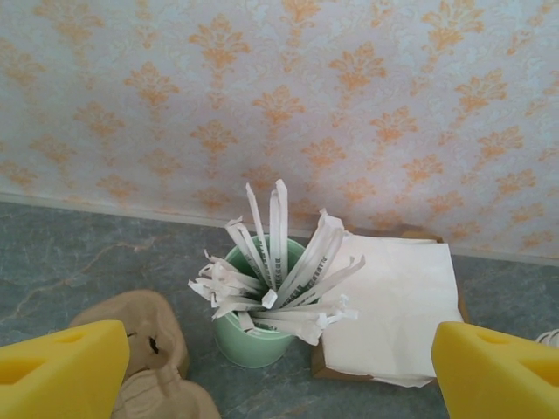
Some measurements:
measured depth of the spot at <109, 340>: 0.085m
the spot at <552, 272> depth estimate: 0.614m
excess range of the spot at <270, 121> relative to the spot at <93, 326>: 0.331m
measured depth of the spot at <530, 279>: 0.596m
